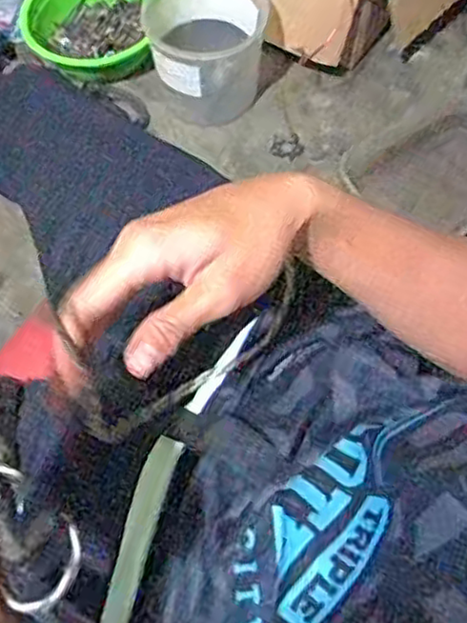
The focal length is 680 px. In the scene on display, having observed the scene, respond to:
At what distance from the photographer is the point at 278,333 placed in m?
0.489

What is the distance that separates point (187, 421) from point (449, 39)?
0.825m

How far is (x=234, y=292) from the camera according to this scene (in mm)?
338

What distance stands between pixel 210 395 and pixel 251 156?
1.800 ft

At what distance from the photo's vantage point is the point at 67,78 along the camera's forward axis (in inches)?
37.93

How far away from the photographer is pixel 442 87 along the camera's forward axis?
37.76 inches

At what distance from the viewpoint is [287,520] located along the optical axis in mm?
344

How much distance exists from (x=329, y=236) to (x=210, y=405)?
0.486 ft

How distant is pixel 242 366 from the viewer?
47.7 cm

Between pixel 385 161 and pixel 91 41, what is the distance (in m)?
0.485

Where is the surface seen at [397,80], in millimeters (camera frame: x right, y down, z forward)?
(241, -341, 973)

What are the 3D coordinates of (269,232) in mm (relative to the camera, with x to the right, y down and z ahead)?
(17, -41, 345)

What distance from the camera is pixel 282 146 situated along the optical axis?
950mm

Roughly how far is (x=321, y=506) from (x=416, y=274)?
141 millimetres

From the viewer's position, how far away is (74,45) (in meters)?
0.987

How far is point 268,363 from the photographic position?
1.551ft

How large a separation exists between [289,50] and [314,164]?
0.168 meters

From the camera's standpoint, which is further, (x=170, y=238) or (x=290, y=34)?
(x=290, y=34)

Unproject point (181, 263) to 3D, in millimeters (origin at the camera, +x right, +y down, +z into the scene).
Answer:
(-26, -25, 330)

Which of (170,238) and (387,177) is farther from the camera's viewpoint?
(387,177)
